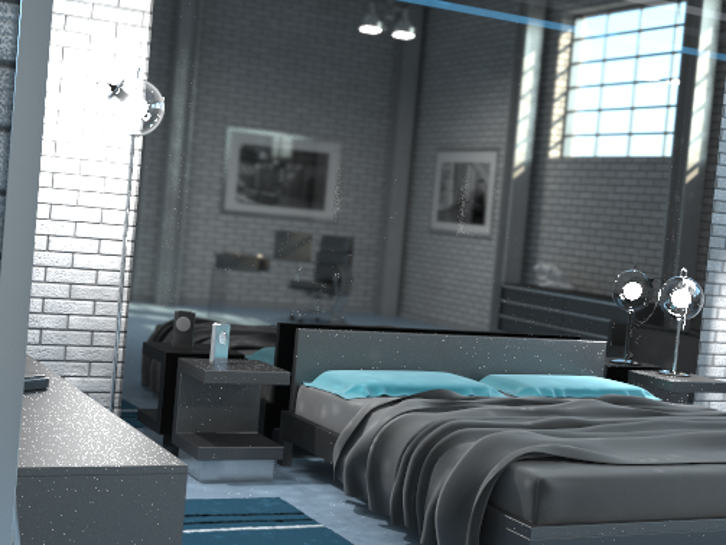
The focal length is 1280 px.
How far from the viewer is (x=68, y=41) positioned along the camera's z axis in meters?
5.95

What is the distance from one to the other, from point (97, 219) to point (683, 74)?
11.2 feet

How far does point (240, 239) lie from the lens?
6204 millimetres

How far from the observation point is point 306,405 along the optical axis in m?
6.09

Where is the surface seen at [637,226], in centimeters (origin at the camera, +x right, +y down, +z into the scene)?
(156, -26, 720)

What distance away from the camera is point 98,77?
6.02m

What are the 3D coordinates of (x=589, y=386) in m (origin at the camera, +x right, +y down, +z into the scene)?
(1.14, 0.57, 6.38)

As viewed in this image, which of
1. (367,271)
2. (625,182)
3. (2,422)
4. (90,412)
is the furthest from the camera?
(625,182)

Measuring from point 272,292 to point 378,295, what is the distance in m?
0.58

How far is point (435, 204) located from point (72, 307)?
1.88 meters

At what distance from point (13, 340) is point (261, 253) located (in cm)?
477

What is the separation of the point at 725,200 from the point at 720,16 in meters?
1.10

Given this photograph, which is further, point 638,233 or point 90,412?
point 638,233

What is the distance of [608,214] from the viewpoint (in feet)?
23.3

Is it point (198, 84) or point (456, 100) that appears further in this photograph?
point (456, 100)

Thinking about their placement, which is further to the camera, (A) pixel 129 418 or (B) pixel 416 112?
(B) pixel 416 112

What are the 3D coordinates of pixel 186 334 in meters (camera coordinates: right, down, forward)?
(-0.83, 0.29, 6.13)

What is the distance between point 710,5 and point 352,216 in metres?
2.56

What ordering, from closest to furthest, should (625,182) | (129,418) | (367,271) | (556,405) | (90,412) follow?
1. (90,412)
2. (556,405)
3. (129,418)
4. (367,271)
5. (625,182)

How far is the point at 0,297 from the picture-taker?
1.49 metres

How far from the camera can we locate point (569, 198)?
22.9 feet

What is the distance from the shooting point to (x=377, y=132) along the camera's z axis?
6465 millimetres

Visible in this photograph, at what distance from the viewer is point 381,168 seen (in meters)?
6.49
